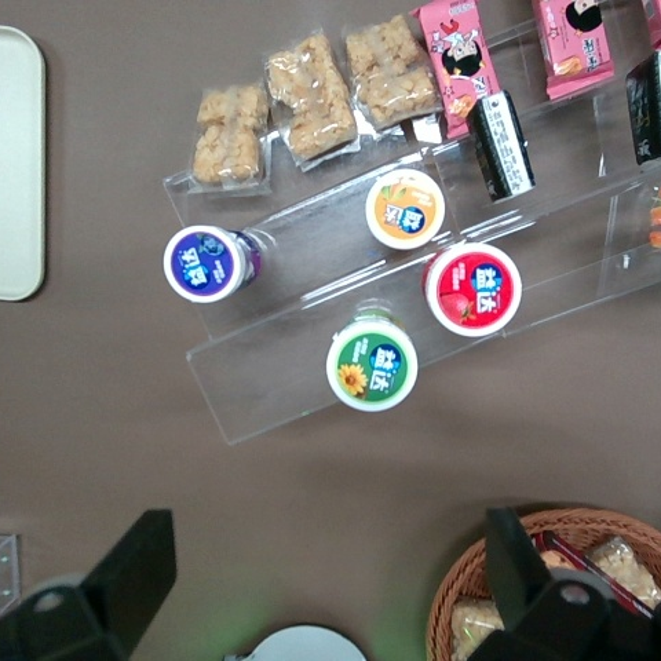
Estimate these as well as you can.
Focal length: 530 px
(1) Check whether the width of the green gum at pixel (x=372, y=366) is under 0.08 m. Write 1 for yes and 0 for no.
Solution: 1
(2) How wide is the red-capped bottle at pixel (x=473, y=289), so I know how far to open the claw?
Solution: Close to 5.6 cm.
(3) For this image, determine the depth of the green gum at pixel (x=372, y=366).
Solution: Approximately 31.7 cm.
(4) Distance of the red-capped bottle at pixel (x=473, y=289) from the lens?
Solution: That's 30.9 cm.
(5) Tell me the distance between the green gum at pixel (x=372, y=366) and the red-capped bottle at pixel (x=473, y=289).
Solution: Around 7.4 cm, point to point.
